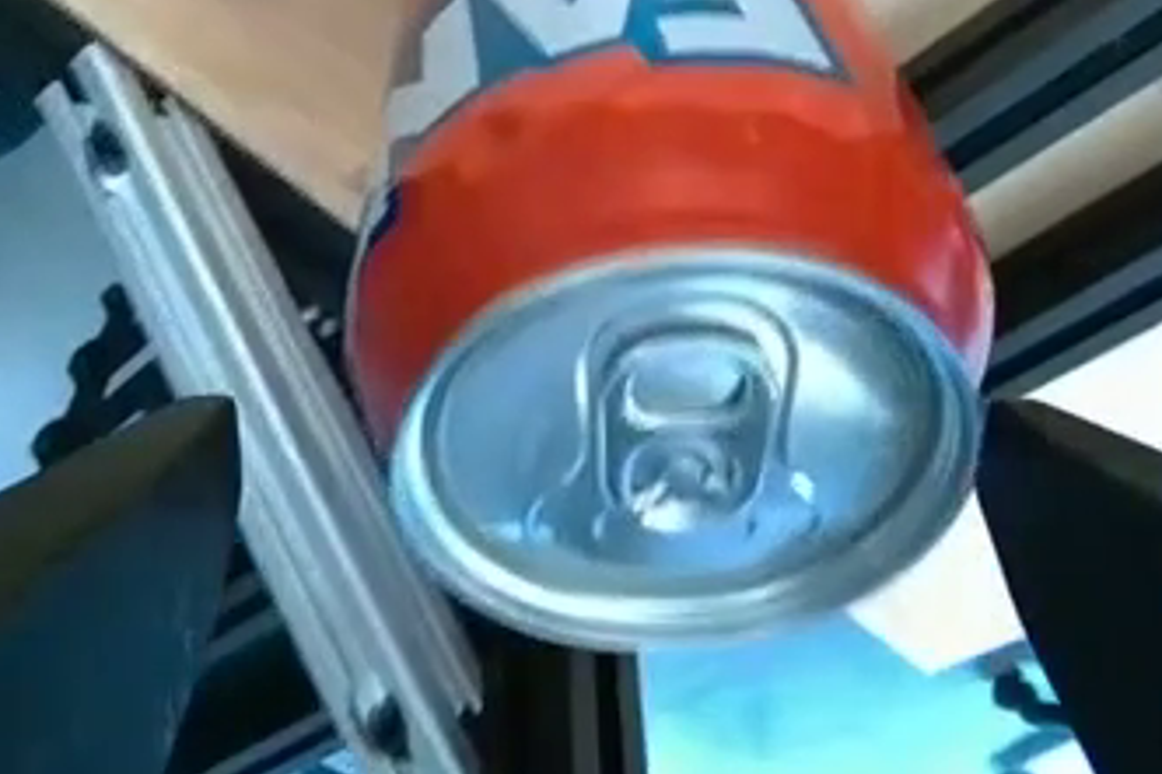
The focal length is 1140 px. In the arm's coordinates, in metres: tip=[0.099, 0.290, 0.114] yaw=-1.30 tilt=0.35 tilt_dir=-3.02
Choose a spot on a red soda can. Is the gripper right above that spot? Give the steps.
Red soda can: pixel (663, 323)
Going straight down, the gripper lands at: (611, 426)
Error right in the image ≈ 0.004 m
Error up in the image ≈ 0.012 m
Image right, in the arm's axes = (cos(yaw), sin(yaw)) = (cos(-1.30), sin(-1.30)) = (0.267, -0.964)
Image up, in the arm's axes = (-sin(yaw), cos(yaw)) = (0.964, 0.267)
Move = error right * image right + error up * image up = 0.004 * (0.267, -0.964) + 0.012 * (0.964, 0.267) = (0.013, -0.001) m
Target = tip + move = (0.099, 0.290) + (0.013, -0.001) = (0.112, 0.289) m
Length of the move = sqrt(0.013^2 + (-0.001)^2) = 0.013 m
Lined up (within 0.02 m)? 0.013 < 0.02, so yes
